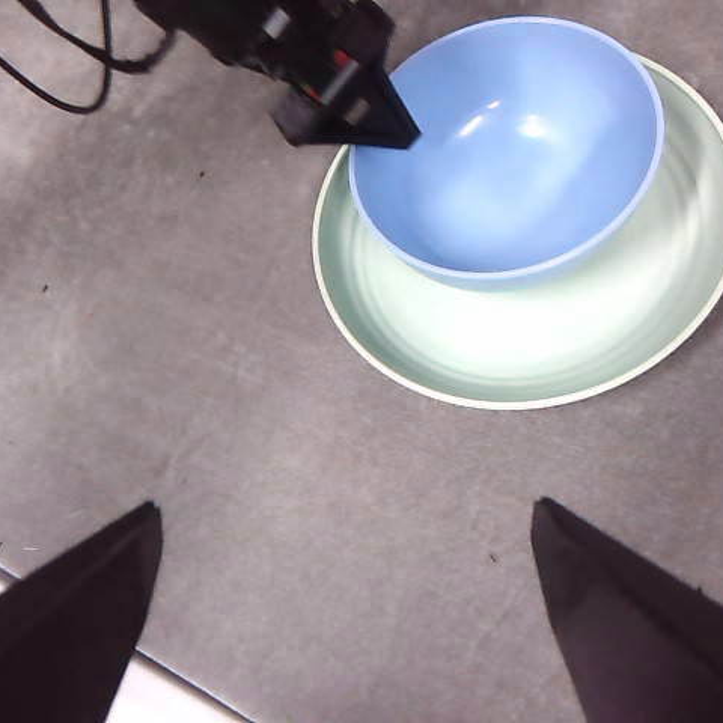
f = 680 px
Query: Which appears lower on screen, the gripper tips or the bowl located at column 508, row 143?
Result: The gripper tips
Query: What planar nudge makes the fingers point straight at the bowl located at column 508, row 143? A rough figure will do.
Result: Right: 87mm, then up: 48mm
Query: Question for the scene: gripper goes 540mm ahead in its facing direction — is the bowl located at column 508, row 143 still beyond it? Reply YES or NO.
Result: NO
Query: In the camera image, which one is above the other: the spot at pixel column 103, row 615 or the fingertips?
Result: The fingertips
